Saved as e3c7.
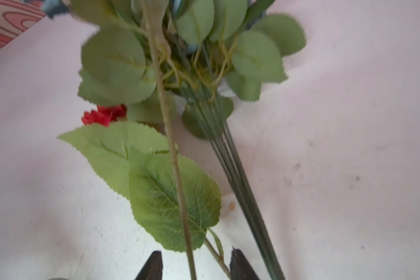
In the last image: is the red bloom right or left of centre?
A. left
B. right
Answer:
A
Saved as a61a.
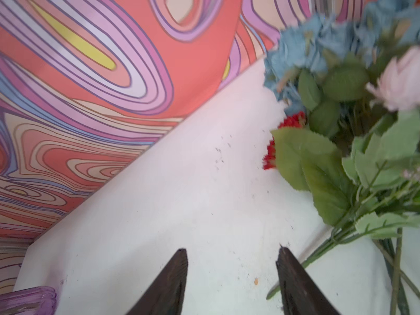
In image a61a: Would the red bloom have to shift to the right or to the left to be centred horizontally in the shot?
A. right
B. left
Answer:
B
